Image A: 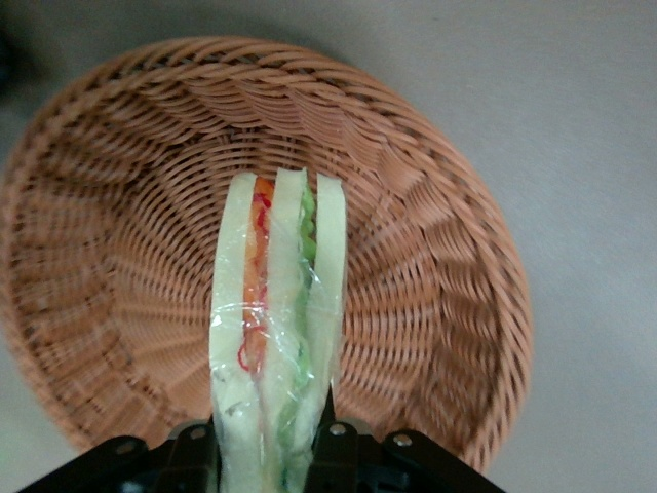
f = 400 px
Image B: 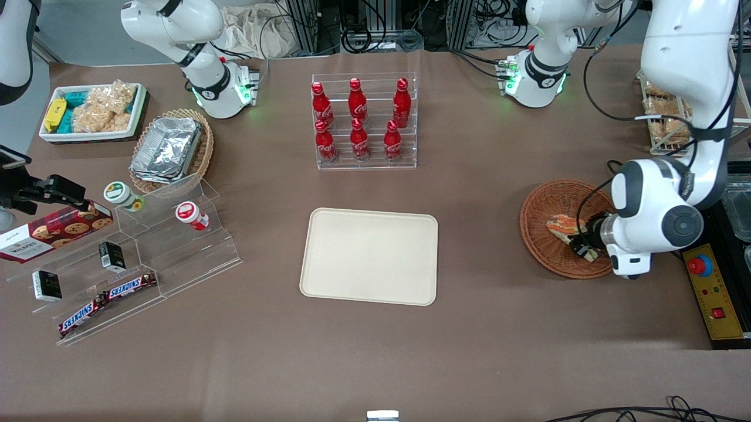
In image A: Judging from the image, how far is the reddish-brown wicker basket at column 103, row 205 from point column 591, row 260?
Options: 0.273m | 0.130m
0.273m
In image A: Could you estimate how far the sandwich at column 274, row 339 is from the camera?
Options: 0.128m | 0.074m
0.128m
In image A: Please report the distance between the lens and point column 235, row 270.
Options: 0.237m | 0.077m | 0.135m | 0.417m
0.135m
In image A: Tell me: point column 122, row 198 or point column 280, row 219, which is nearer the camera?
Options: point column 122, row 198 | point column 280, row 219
point column 280, row 219
